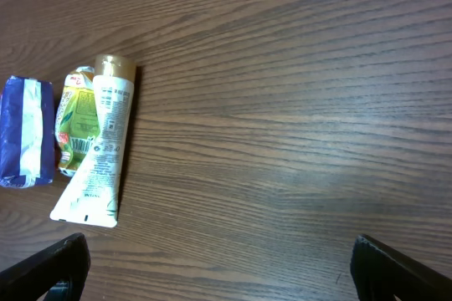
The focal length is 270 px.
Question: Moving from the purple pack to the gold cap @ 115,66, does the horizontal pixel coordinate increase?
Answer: Yes

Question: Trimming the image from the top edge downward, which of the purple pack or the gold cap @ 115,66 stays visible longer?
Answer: The purple pack

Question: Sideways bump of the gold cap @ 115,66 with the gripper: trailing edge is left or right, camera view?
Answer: Right

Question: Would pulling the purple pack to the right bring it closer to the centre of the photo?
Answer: Yes

